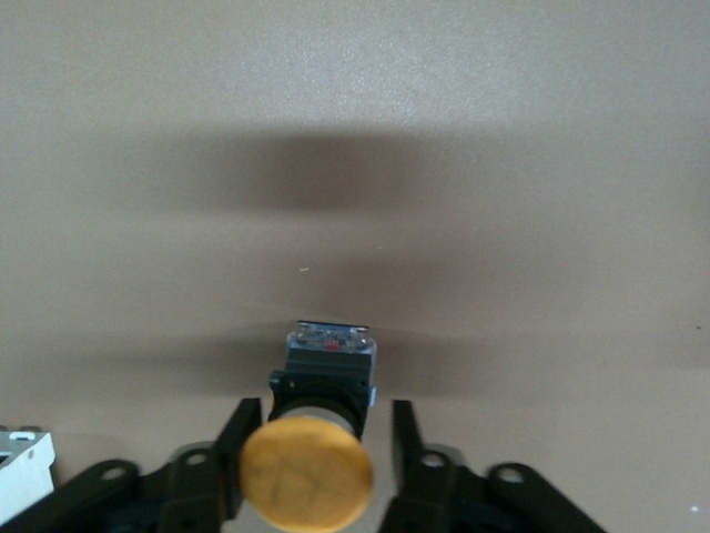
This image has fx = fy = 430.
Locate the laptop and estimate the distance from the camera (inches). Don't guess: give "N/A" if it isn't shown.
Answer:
N/A
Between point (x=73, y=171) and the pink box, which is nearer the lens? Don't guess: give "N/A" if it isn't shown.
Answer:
N/A
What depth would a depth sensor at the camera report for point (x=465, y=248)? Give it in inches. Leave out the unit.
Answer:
7.1
